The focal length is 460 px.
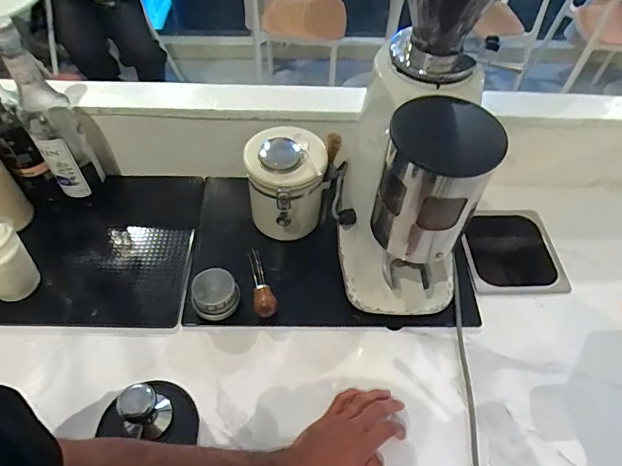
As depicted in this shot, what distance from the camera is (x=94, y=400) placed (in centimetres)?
58.3

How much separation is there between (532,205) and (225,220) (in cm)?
55.9

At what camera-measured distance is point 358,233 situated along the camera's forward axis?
70.1cm

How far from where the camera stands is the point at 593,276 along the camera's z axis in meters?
0.740

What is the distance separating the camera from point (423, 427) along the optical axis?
59.0 cm

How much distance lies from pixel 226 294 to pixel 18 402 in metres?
0.291

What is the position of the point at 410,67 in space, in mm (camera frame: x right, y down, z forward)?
(119, -197, 544)

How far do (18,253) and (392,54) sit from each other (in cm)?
55.3

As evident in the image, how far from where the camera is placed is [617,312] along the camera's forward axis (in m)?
0.695

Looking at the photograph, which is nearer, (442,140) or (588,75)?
(442,140)

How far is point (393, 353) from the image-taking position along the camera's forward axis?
656mm

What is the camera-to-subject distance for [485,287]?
0.719 meters

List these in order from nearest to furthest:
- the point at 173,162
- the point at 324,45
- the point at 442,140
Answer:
the point at 442,140
the point at 173,162
the point at 324,45

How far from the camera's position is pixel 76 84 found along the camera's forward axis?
26.28 inches

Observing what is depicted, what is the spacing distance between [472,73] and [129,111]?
0.485m

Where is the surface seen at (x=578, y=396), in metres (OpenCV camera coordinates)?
(0.369, 0.225, 0.626)

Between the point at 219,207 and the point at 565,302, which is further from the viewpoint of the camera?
the point at 219,207

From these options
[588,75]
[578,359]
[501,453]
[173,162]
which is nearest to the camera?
[501,453]

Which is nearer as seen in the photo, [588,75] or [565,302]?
[565,302]

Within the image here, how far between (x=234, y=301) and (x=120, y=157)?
0.323m

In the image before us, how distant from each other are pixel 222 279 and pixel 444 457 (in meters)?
0.368

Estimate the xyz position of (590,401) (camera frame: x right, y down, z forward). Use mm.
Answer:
(381, 230, 621)

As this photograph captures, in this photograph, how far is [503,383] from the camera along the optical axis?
632 millimetres
